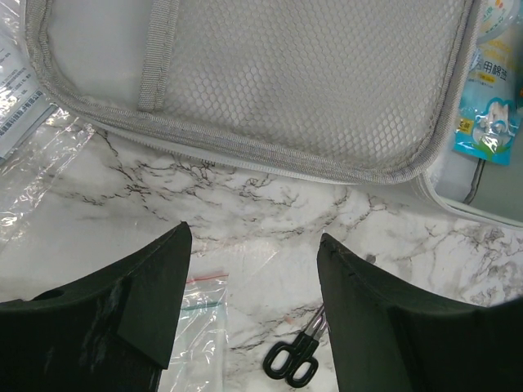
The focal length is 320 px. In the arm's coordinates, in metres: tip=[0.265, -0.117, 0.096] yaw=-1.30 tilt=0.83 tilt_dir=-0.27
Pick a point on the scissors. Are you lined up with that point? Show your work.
Scissors: pixel (300, 350)
Where the gripper would land if it went straight down: (195, 207)
Gap right in the image ≈ 0.091 m
Gap up in the image ≈ -0.144 m
Image right, in the arm's axes = (cos(yaw), sin(yaw)) = (cos(-1.30), sin(-1.30)) = (0.267, -0.964)
Image up, in the arm's axes = (-sin(yaw), cos(yaw)) = (0.964, 0.267)
Move = gap right × image right + gap up × image up = 0.091 × (0.267, -0.964) + (-0.144) × (0.964, 0.267) = (-0.115, -0.126) m
New position = tip + move = (0.265, -0.117) + (-0.115, -0.126) = (0.150, -0.243) m
Length of the move = √((-0.115)² + (-0.126)²) = 0.171 m
Lined up (within 0.02 m)? 0.171 ≥ 0.02, so no
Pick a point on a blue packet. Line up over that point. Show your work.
Blue packet: pixel (489, 118)
Where the gripper would land if it went straight down: (195, 207)
Gap right in the image ≈ 0.292 m
Gap up in the image ≈ 0.067 m
Image right, in the arm's axes = (cos(yaw), sin(yaw)) = (cos(-1.30), sin(-1.30)) = (0.267, -0.964)
Image up, in the arm's axes = (-sin(yaw), cos(yaw)) = (0.964, 0.267)
Move = gap right × image right + gap up × image up = 0.292 × (0.267, -0.964) + 0.067 × (0.964, 0.267) = (0.143, -0.264) m
New position = tip + move = (0.265, -0.117) + (0.143, -0.264) = (0.408, -0.381) m
Length of the move = √(0.143² + (-0.264)²) = 0.300 m
Lined up to begin with (within 0.02 m)? 0.300 ≥ 0.02, so no
